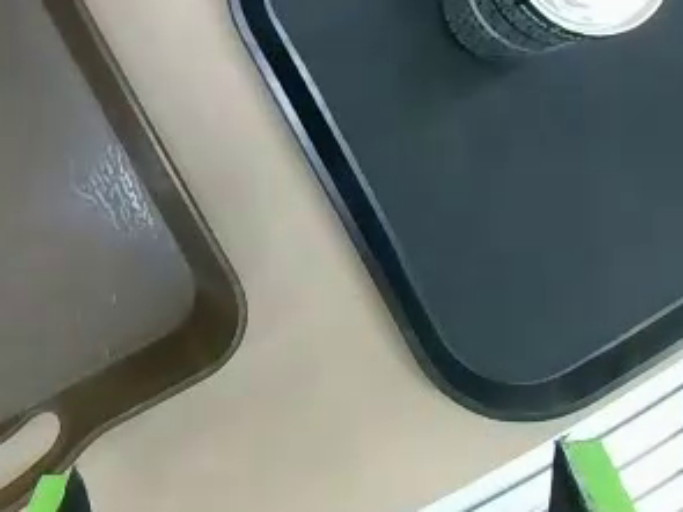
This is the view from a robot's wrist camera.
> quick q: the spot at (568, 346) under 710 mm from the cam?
Yes
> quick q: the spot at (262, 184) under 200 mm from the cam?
No
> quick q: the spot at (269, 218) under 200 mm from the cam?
No
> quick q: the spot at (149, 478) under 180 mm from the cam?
No
